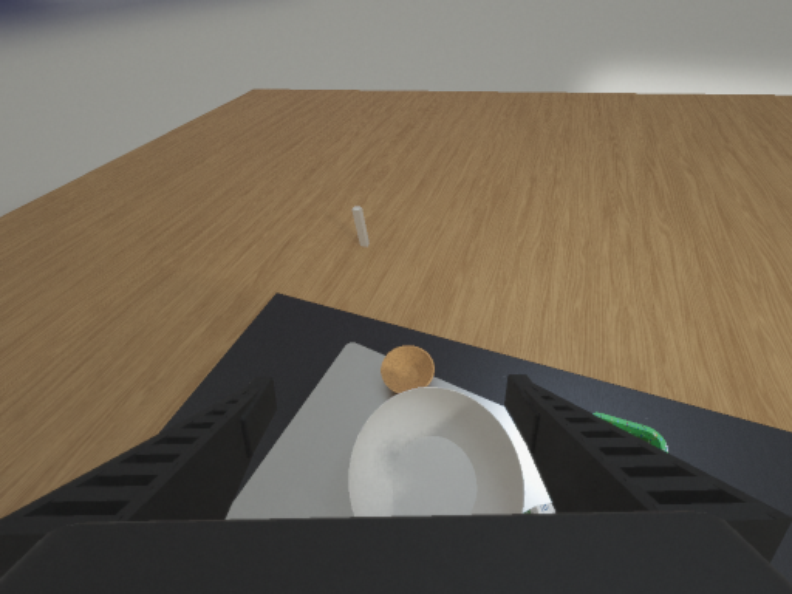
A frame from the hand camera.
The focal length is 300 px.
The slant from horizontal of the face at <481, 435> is 54°.
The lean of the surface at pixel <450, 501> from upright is 90°.
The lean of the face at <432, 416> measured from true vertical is 40°.
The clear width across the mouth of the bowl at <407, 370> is 0.085 metres.
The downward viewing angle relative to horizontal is 49°.
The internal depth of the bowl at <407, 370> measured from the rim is 0.023 metres.
